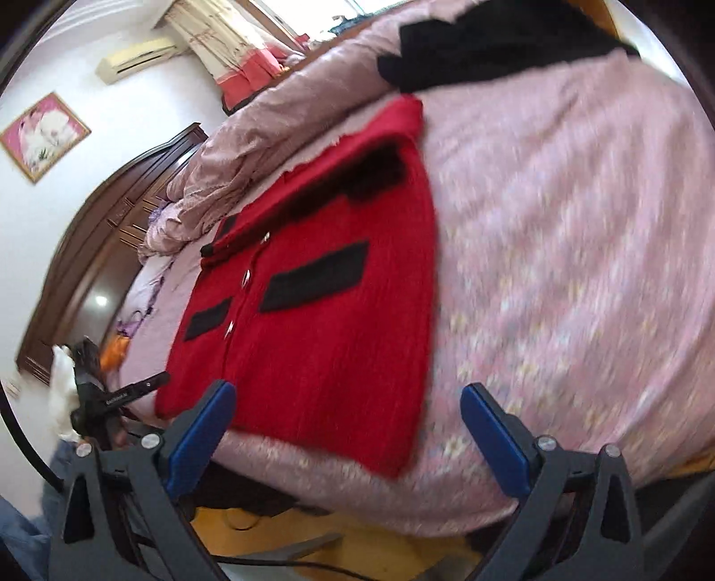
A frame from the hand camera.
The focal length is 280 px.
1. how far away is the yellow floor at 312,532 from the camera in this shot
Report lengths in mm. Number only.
550
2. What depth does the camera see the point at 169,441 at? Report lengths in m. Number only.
0.065
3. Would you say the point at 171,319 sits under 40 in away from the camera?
yes
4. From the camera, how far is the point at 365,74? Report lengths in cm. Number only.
42.6
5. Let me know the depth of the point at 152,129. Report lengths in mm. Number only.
1328
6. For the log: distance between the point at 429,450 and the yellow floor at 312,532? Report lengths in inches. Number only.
28.0
